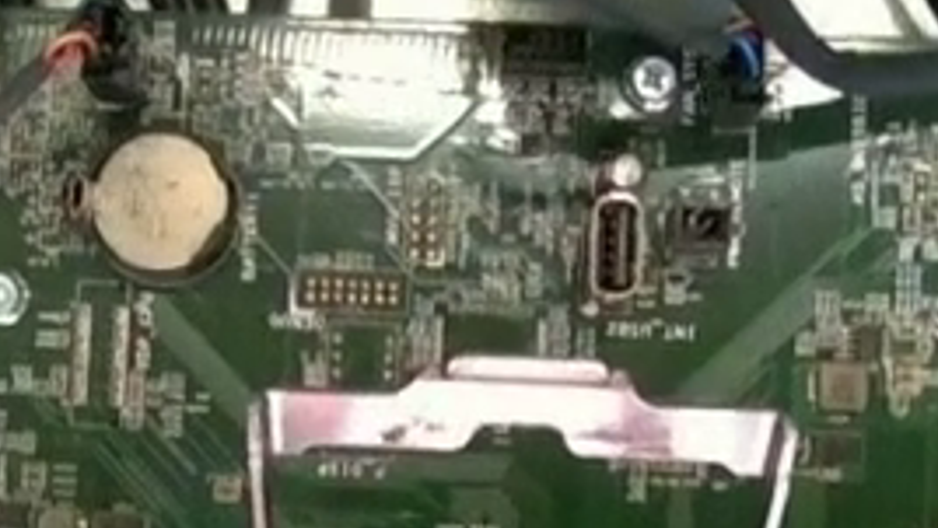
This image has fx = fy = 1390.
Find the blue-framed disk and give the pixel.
I can't find the blue-framed disk in this picture.

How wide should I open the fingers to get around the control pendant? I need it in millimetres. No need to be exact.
I can't answer that: there isn't a control pendant in the photo.

Locate the metal load plate and estimate the distance from the camera (millimetres).
523,407, 153 mm

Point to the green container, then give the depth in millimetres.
I'd need a view that shows the green container, and this one doesn't.

Checking: how far is the coin battery from my camera right now? I need it in millimetres. No need to be exact.
Looks like 201 mm.

